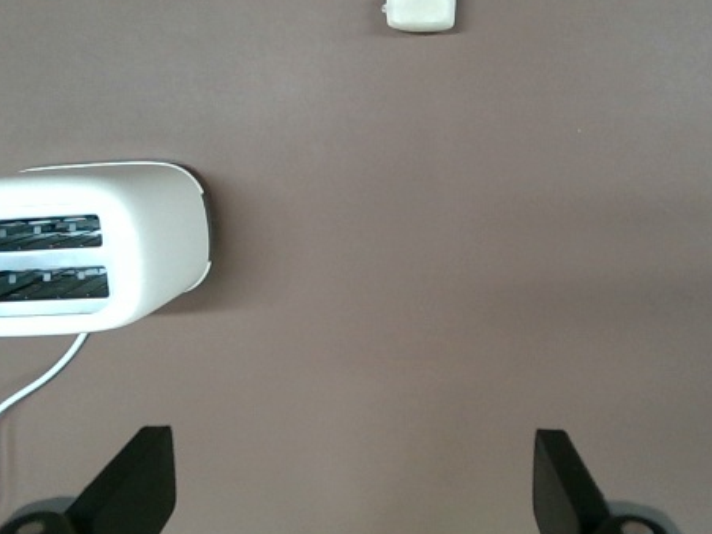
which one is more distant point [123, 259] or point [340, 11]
point [340, 11]
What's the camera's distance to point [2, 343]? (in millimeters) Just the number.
697
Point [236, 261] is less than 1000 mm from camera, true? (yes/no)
yes
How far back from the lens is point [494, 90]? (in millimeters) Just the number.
583
